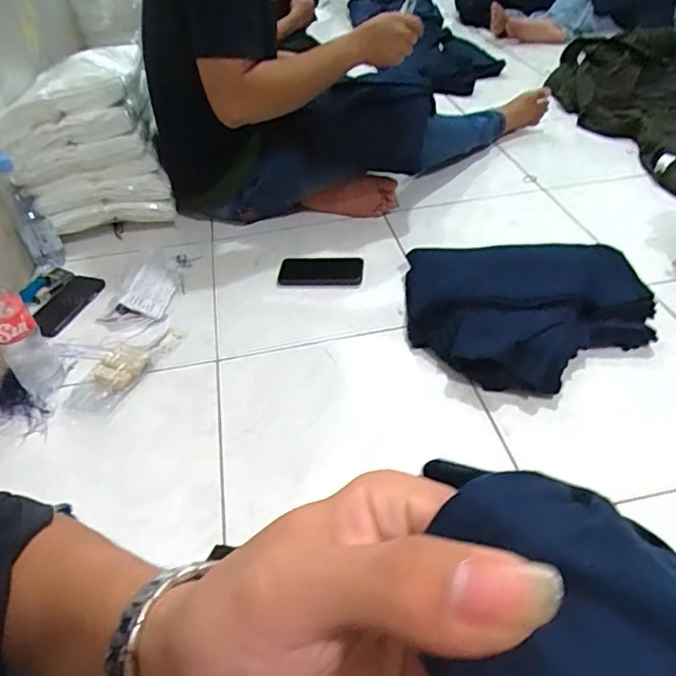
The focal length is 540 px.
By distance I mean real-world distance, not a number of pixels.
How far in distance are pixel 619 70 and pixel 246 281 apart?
4.223 feet

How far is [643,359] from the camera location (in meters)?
0.86

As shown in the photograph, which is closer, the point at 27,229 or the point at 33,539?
the point at 33,539

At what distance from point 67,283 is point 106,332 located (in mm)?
165

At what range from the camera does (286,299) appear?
3.404ft

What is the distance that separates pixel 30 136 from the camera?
1021mm

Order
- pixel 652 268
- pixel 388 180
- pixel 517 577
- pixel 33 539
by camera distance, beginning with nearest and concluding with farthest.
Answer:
pixel 517 577, pixel 33 539, pixel 652 268, pixel 388 180

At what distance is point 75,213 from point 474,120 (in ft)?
3.19

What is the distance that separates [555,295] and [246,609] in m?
0.86

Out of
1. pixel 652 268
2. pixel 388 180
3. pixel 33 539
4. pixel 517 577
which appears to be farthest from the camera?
pixel 388 180

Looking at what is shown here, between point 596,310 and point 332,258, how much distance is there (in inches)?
19.81

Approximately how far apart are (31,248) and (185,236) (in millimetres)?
313

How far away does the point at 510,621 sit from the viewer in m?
0.11

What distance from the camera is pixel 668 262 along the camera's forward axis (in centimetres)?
104.0

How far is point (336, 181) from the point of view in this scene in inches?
45.16

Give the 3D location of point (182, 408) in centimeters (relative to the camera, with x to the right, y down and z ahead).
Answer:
(-23.4, 10.7, 81.0)

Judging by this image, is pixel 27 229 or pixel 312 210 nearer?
pixel 27 229

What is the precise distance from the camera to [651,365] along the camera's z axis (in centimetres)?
85.2

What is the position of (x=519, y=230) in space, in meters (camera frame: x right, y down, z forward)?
(0.404, -0.241, 1.201)

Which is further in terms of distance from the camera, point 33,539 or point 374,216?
point 374,216

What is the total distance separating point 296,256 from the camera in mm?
1103

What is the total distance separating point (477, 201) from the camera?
1255 millimetres

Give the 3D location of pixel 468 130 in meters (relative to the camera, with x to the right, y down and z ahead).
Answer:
(0.327, -0.520, 1.347)
